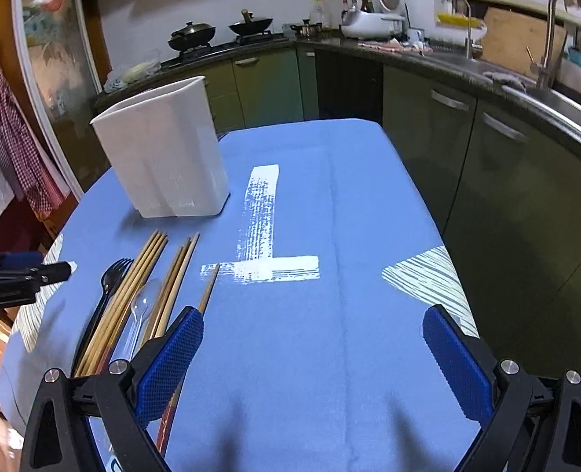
ok so the surface at (376, 13) and the surface at (310, 5), which one is further away from the camera in this shot
Tell me briefly. That would be the surface at (310, 5).
Report the depth value at the surface at (342, 104). (Unit: millimeters) Tell me briefly. 1151 millimetres from the camera.
Find the distance between the surface at (310, 5) and the surface at (376, 13). (Unit: millimeters) Tell me briefly. It comes to 965 millimetres.
